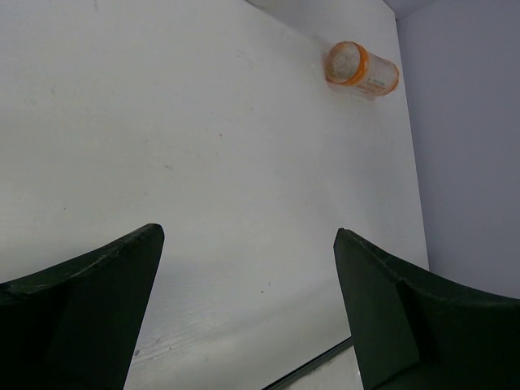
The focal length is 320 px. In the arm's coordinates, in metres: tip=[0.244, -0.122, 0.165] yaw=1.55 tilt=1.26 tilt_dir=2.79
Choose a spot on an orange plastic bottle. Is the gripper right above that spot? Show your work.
Orange plastic bottle: pixel (351, 65)
Where the gripper would land: (116, 249)
Error right in the picture ≈ 0.302 m
Error up in the picture ≈ 0.297 m
Picture right, in the arm's axes = (cos(yaw), sin(yaw)) = (cos(1.55), sin(1.55)) = (0.021, 1.000)
Picture up, in the arm's axes = (-sin(yaw), cos(yaw)) = (-1.000, 0.021)
Move = error right · picture right + error up · picture up = 0.302 · (0.021, 1.000) + 0.297 · (-1.000, 0.021) = (-0.291, 0.308) m
Goal = tip + move = (0.244, -0.122) + (-0.291, 0.308) = (-0.047, 0.186) m
Length of the move = √((-0.291)² + 0.308²) = 0.424 m
Lined up (within 0.02 m)? 0.424 ≥ 0.02, so no
